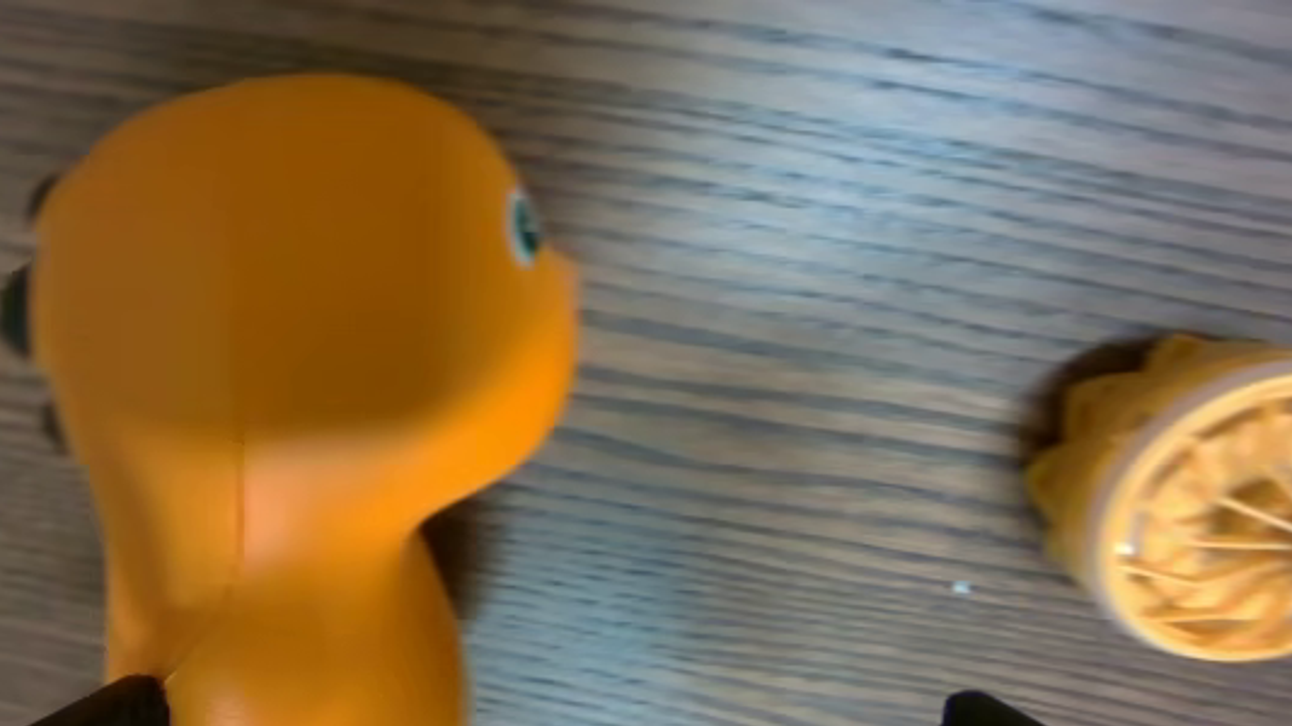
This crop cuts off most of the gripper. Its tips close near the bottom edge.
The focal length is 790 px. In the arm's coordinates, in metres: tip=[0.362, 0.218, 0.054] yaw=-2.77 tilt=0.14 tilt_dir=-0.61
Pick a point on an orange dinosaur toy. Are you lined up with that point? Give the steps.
Orange dinosaur toy: pixel (289, 461)
Spot straight below the gripper: (575, 506)
Error right in the image: about -0.032 m
Error up in the image: about 0.030 m
Image right, in the arm's axes = (cos(yaw), sin(yaw)) = (cos(-2.77), sin(-2.77)) = (-0.932, -0.363)
Image up, in the arm's axes = (-sin(yaw), cos(yaw)) = (0.363, -0.932)
Move = error right * image right + error up * image up = -0.032 * (-0.932, -0.363) + 0.030 * (0.363, -0.932) = (0.041, -0.016) m
Goal = tip + move = (0.362, 0.218) + (0.041, -0.016) = (0.403, 0.202) m
Length of the move = sqrt(0.041^2 + (-0.016)^2) = 0.044 m
Lined up (within 0.02 m)? 0.044 >= 0.02, so no
